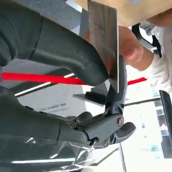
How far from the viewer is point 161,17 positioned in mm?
541

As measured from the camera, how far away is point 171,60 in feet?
2.14

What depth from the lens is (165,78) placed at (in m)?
0.67

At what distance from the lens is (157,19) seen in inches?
21.95

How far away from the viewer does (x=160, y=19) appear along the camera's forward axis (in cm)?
54.7

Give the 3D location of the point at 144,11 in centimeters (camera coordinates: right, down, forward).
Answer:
(19.9, -25.6, 50.4)

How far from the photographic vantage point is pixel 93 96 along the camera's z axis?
1.16 m

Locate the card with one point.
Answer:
[103, 39]

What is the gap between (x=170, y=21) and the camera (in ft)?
1.74

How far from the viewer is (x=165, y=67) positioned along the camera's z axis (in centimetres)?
66.0
